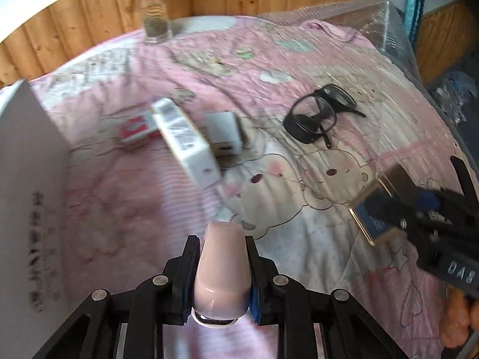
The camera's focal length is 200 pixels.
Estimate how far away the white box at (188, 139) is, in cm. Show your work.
Physical size ≈ 2.5 cm
Edge pixels: (172, 151), (200, 132)
Apparent size = √((200 - 172)² + (151 - 132)²) = 34 px
Distance from the camera = focal length × physical size / apparent size = 200 × 2.5 / 34 = 14.7 cm
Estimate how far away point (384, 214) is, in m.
0.114
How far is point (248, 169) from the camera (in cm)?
19.1
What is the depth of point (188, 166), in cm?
14.6
